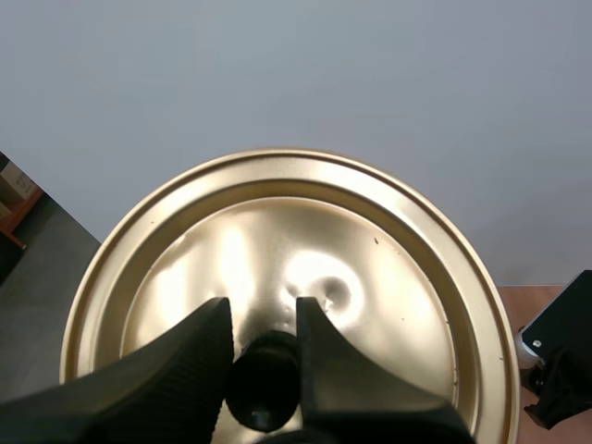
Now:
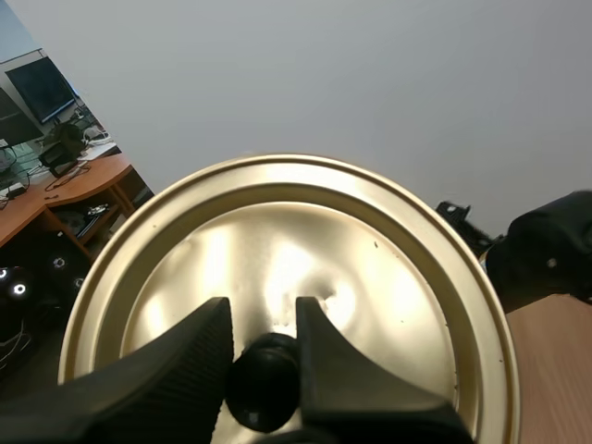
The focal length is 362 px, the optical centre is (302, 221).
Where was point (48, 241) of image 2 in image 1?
out of view
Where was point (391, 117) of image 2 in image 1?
[331, 95]
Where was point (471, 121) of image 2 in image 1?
[425, 110]
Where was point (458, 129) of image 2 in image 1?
[409, 118]
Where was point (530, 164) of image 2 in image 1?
[483, 163]
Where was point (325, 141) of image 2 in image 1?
[246, 119]
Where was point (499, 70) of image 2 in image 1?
[466, 51]
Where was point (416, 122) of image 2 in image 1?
[361, 105]
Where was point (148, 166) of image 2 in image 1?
[6, 131]
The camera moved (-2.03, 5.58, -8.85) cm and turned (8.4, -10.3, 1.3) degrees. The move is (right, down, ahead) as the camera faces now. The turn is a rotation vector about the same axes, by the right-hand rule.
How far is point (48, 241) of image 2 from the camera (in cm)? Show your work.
Same point in image 1: out of view, so can't triangulate
Depth by eye ≈ 198.6 cm
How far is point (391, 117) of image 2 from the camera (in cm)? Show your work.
Same point in image 1: (331, 95)
Lens distortion: small
With the camera's turn undone = (331, 95) rotated by (-8.4, 10.3, -1.3) degrees = (393, 148)
Shift in y = 148 - 117 = 31 px
Pixels from centre = 148 - 221 = -73 px
Depth = (focal length * move down - pixels from centre * move ahead) / shift = (362 * 5.58 - (-73) * (-8.85)) / 31 = (2019.96 - 646.05) / 31 = 1373.91 / 31 = 44.3 cm
